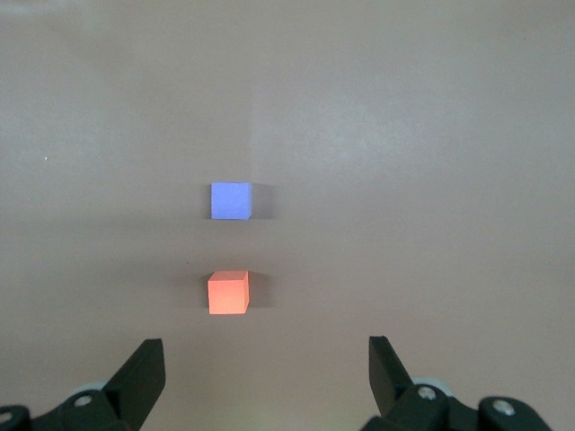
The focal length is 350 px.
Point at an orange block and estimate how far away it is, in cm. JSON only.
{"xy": [228, 287], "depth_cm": 59.4}
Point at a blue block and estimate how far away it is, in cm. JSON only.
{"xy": [230, 197], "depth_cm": 56.8}
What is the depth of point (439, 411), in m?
0.10
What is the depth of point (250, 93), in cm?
60.5
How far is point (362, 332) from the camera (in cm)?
66.9
